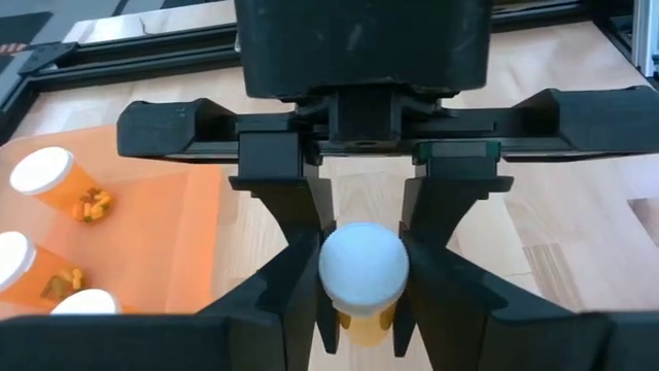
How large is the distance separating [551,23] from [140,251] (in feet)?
1.679

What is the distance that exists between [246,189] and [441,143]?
0.219 ft

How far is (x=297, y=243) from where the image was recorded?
0.095m

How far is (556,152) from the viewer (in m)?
0.105

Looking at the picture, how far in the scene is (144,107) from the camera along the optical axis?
0.112 metres

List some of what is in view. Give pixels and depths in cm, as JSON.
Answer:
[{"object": "small amber medicine bottle", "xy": [362, 270], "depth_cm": 9.3}]

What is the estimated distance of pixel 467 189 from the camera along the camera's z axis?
107 mm

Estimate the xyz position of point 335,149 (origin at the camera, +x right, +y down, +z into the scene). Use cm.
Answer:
(0.1, -1.5, 12.9)

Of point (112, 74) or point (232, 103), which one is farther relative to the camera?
point (112, 74)

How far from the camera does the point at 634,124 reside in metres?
0.092

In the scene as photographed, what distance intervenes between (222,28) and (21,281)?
14.00 inches

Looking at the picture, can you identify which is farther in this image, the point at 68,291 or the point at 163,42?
the point at 163,42

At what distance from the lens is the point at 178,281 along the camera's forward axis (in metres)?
0.271

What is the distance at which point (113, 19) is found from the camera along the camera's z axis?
51.8 cm

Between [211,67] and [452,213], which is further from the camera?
[211,67]

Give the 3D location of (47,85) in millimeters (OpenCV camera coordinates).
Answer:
(-372, -135, 431)

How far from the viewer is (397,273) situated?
3.62 inches

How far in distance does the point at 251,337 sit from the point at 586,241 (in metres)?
0.290
